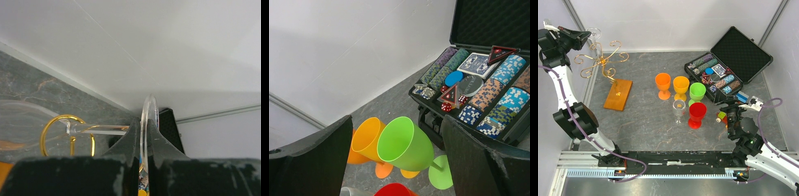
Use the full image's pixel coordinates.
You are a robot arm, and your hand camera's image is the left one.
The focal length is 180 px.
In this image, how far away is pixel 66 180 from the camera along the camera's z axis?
32 millimetres

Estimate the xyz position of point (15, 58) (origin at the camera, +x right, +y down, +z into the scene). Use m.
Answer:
(-0.301, -0.105, 0.492)

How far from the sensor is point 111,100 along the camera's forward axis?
2.685 ft

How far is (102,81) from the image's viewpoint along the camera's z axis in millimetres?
686

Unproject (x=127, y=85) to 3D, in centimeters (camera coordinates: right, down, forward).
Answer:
(-1.2, -5.0, 71.8)

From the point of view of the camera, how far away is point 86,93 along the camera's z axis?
68.8cm

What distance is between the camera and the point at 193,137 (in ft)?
3.510

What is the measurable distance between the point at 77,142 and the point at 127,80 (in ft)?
0.917

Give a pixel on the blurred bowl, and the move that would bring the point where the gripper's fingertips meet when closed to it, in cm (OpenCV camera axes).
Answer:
(5,126), offset (-29.5, 4.6, 27.7)

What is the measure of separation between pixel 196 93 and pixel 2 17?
72.7cm

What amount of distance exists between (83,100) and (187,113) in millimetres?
645

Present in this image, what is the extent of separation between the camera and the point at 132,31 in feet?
1.501

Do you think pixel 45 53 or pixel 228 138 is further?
pixel 228 138

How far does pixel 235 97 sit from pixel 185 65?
0.431 metres

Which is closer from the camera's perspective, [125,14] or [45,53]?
[125,14]

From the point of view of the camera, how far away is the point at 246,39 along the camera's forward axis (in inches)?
19.01

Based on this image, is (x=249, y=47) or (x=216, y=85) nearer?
(x=249, y=47)

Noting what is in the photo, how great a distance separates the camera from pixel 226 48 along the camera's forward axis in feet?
1.698
